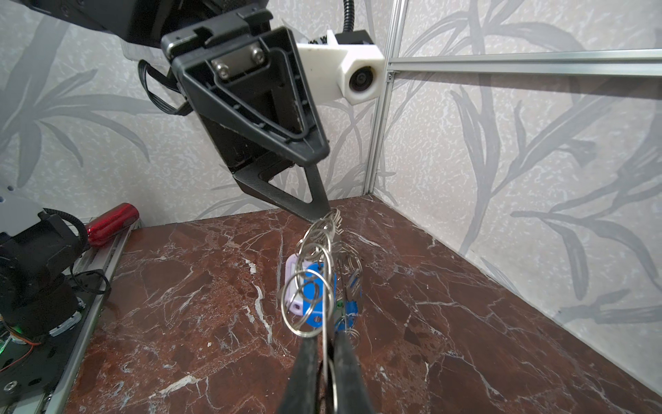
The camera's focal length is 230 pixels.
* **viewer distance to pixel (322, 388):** 8.0cm.
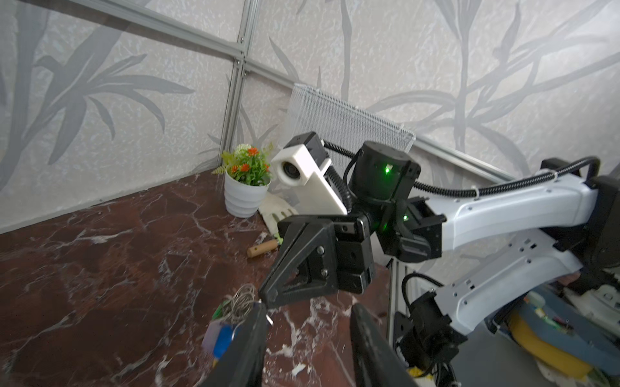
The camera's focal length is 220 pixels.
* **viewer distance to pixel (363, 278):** 20.7cm.
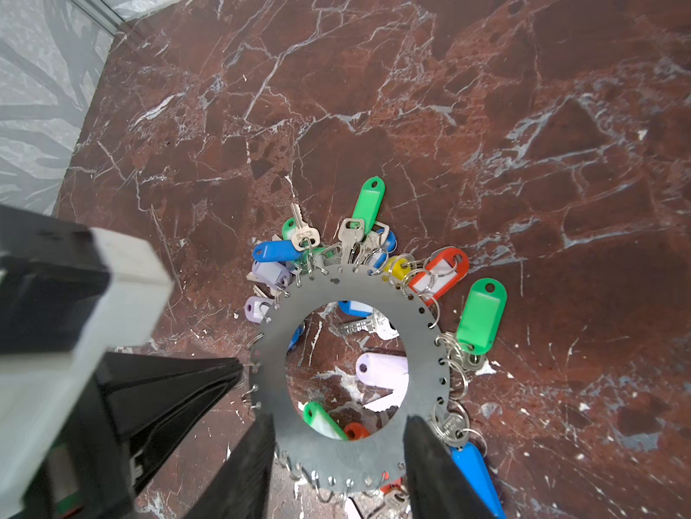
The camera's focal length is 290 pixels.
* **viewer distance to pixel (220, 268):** 30.6cm.
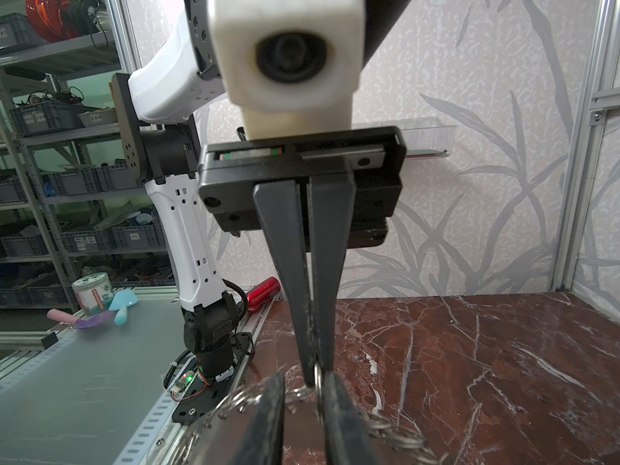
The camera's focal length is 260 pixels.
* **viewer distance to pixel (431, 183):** 66.7cm.
